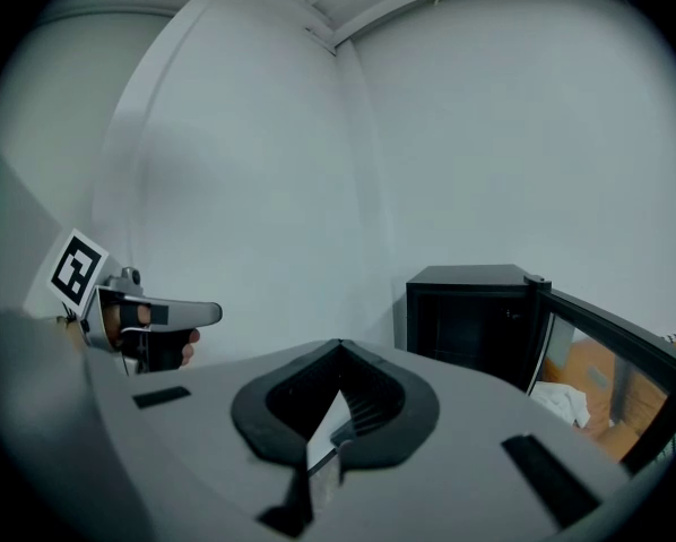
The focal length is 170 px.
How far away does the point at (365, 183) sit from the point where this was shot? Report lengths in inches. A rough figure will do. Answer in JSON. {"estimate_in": 32}
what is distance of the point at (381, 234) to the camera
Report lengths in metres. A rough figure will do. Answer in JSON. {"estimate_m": 0.82}
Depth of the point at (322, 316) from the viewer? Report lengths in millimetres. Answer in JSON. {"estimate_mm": 709}
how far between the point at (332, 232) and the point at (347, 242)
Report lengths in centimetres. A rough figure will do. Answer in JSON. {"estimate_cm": 11}
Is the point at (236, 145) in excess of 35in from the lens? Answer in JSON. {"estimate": false}
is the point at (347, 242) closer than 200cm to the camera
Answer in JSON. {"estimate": true}
